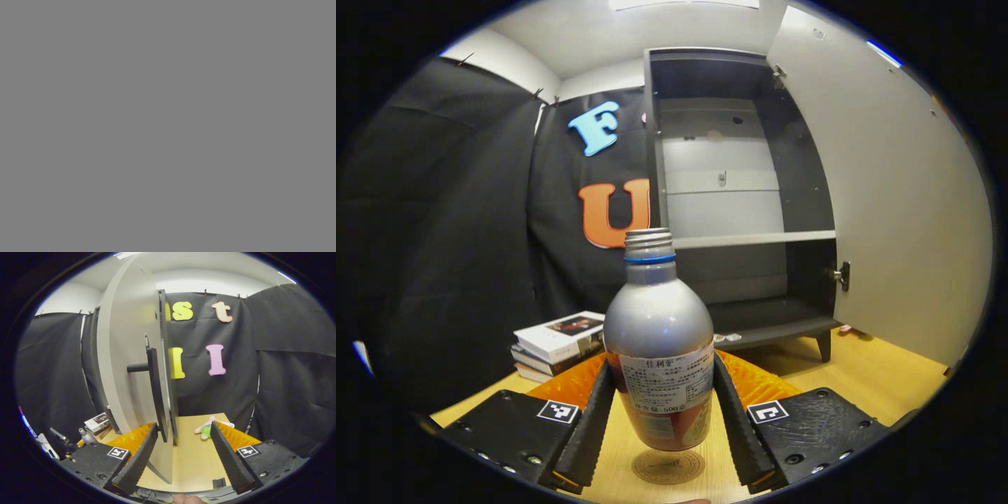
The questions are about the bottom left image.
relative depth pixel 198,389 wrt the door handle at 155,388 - 0.839 m
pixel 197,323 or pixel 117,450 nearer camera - pixel 117,450
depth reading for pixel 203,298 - 0.798 m
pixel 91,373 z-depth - 0.915 m
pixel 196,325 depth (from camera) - 0.881 m
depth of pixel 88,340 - 0.862 m
